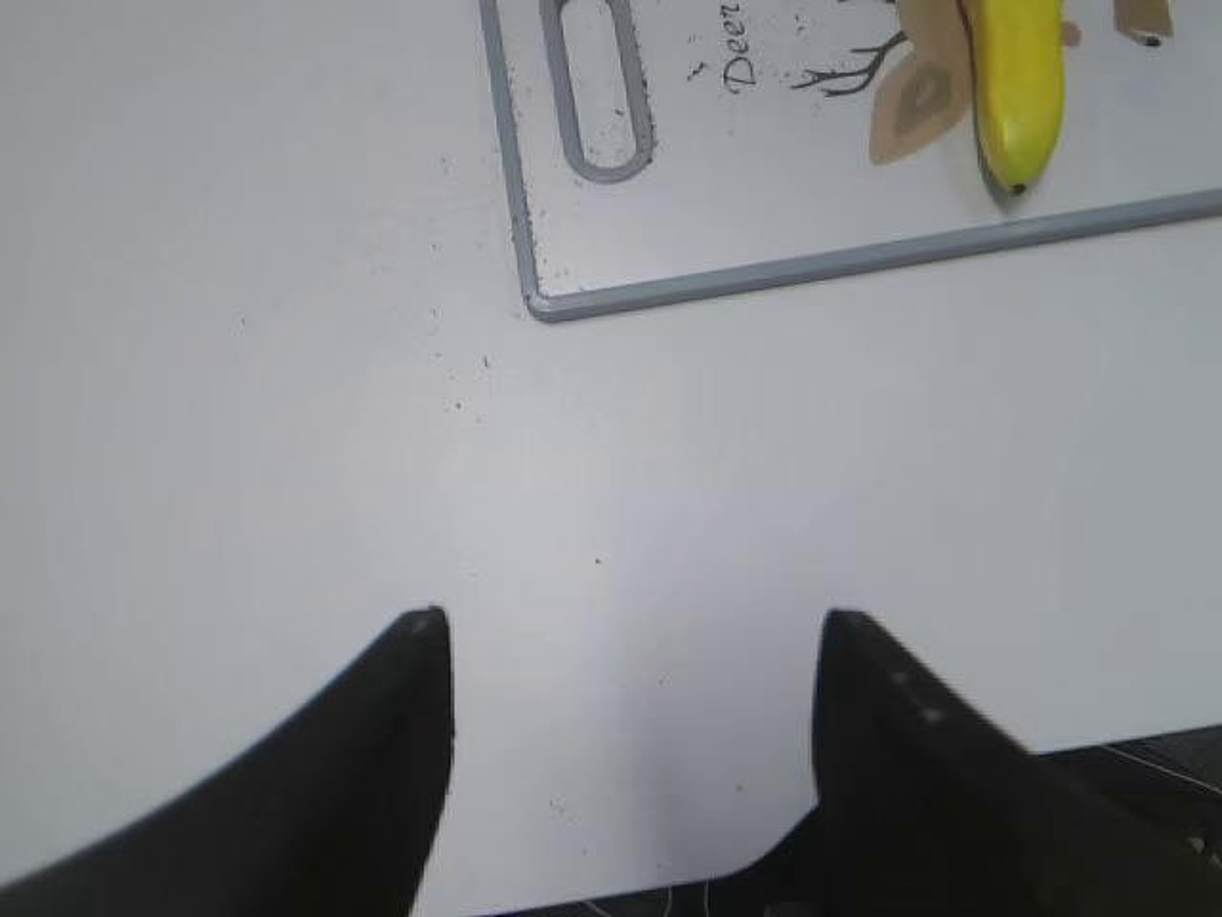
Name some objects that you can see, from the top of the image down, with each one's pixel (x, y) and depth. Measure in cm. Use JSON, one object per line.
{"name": "yellow banana", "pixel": [1016, 44], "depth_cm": 38.1}
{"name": "white cutting board", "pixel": [749, 180], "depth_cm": 40.9}

